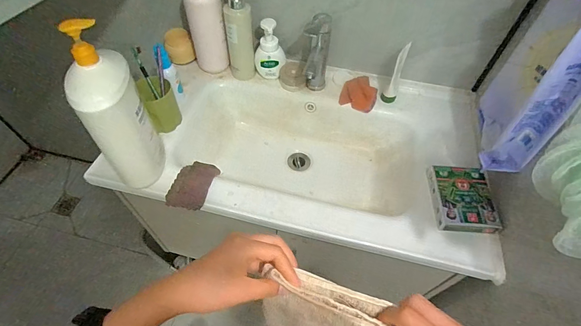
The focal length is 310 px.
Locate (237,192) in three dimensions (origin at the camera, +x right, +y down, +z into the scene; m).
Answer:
(-0.107, 0.059, 0.620)

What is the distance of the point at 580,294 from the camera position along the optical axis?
379 millimetres

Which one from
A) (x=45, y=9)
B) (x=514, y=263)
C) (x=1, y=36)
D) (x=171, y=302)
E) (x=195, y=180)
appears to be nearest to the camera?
(x=171, y=302)

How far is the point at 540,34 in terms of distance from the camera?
1.700 ft

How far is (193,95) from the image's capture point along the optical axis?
79.9cm

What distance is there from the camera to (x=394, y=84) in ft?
2.400

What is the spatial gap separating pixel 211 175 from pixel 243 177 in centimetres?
12.4

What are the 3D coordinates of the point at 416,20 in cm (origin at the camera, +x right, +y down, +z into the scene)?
(28.3, -32.2, 69.1)

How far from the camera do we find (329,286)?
315mm

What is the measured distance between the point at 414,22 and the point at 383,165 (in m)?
0.339

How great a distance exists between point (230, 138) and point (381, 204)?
1.403 ft

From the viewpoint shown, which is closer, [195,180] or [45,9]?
[45,9]

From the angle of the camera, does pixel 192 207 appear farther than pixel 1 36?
Yes

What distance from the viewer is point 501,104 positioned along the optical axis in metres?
0.615

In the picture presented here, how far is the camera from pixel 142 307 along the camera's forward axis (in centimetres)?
28.3

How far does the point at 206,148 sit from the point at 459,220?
579mm

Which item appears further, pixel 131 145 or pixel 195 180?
pixel 195 180

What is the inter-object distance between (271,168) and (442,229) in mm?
428

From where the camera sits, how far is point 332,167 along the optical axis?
0.830 m

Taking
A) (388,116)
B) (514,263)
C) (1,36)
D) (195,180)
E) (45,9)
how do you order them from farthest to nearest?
(388,116) → (195,180) → (514,263) → (45,9) → (1,36)

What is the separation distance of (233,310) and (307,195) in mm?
800

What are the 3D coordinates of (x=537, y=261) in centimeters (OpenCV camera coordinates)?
(37.4, 14.9, 46.5)

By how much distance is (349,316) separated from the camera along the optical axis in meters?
0.302
